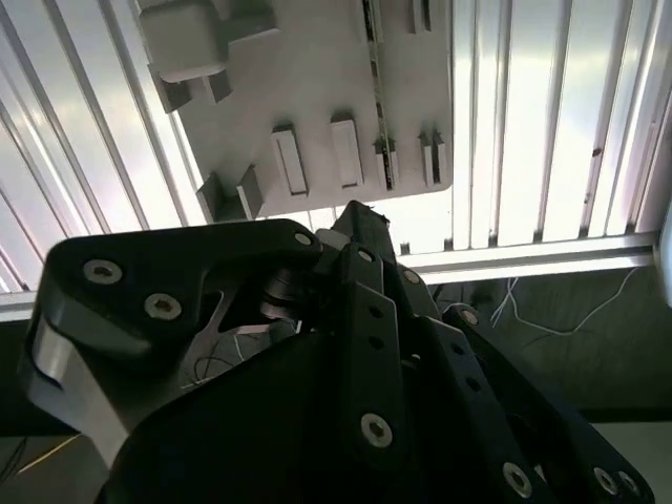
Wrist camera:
### Tell me how far into the scene the point at (x=618, y=314) sits, measured from the camera.
Somewhere near 1.446 meters.

### Let me know the depth of the holder near (x=306, y=85).
0.308 meters or so.

### Which is closer to the camera if you compare the point at (x=513, y=33) and the point at (x=626, y=275)?
It's the point at (x=513, y=33).

### How far from the camera would you say the point at (x=357, y=439) is?
0.063 meters, roughly.

### If I'm looking through this camera, how far away is the ram near (x=377, y=105)?
It's 0.313 meters away.

